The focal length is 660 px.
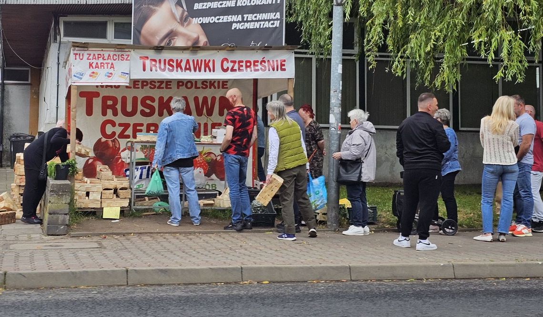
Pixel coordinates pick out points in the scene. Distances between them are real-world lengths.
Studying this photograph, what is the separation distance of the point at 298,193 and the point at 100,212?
3.38 metres

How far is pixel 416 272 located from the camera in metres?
6.97

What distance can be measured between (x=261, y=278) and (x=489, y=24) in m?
6.73

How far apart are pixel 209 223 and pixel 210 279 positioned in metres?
3.64

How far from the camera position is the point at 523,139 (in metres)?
9.27

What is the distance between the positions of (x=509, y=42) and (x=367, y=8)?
10.3 feet

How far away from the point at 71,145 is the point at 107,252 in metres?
2.93

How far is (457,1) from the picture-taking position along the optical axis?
1170 centimetres

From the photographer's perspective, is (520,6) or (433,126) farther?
(520,6)

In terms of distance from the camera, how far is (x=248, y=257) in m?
7.36

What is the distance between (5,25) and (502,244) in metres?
14.8

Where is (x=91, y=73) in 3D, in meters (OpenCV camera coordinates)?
(-2.71, -1.29, 9.88)

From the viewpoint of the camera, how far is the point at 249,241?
8.68 meters

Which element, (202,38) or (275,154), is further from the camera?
(202,38)

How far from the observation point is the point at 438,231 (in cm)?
994

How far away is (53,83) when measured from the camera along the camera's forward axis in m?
16.3

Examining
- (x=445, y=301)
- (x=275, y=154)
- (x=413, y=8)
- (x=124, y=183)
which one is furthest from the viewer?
(x=413, y=8)

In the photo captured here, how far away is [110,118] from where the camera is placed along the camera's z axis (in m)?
12.0

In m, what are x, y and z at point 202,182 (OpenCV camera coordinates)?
(-1.29, 0.44, 12.20)

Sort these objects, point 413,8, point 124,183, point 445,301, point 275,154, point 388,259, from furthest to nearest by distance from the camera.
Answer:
1. point 413,8
2. point 124,183
3. point 275,154
4. point 388,259
5. point 445,301

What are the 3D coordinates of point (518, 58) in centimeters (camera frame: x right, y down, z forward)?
(410, -166, 1088)

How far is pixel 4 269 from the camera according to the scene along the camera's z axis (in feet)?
21.0

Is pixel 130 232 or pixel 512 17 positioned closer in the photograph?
pixel 130 232
